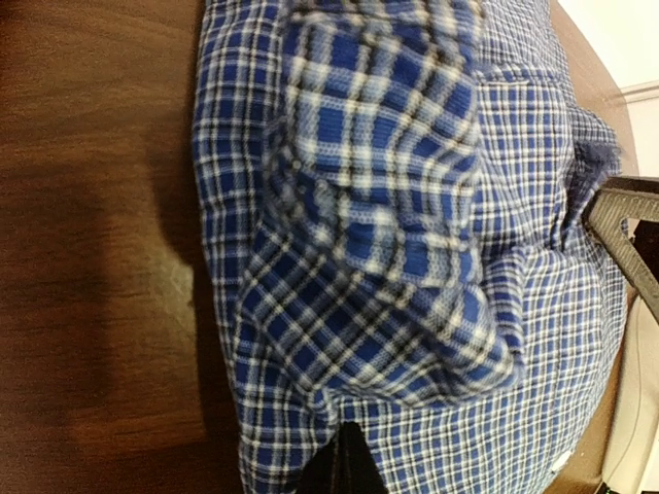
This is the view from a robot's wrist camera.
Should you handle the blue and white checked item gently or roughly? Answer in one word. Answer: Gently
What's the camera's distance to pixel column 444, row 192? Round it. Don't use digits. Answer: six centimetres
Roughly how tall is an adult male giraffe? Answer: An adult male giraffe is roughly 5 to 5.5 metres tall.
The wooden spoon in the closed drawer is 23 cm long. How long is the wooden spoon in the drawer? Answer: The wooden spoon is 23 cm long.
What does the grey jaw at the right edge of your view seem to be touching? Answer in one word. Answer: Cloth
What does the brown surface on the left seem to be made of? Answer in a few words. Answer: Wood or wood-effect laminate
